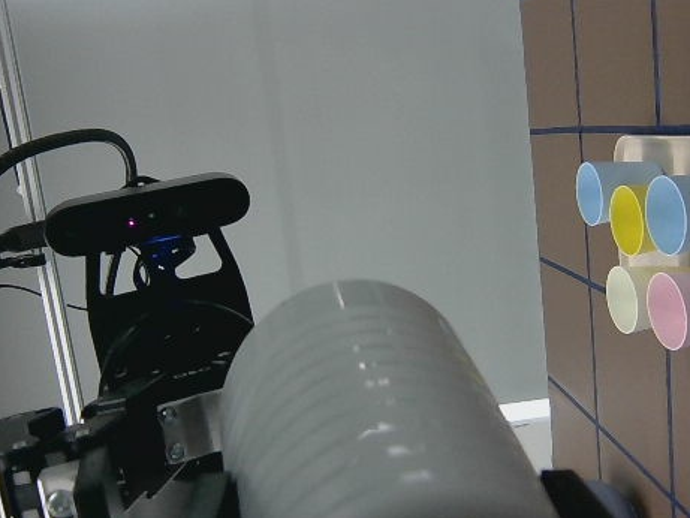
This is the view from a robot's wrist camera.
Which is further off, the point at [389, 303] or the point at [228, 111]?
1) the point at [389, 303]
2) the point at [228, 111]
2)

What's the z-distance of the point at [427, 17] from the camera?
1) 2.01 metres
2) 3.24 metres
1)

the depth at the point at [295, 449]?
1) 0.13 metres
2) 0.07 metres
1)

If you stretched a string from the point at [295, 449] straight to the point at [427, 17], how long would it be?
1) 4.41 metres
2) 2.03 metres
3) 1.38 metres
4) 2.99 metres
2)

quick q: the point at [325, 47] farther from cam than the point at [575, 160]?
1) No
2) Yes
2)

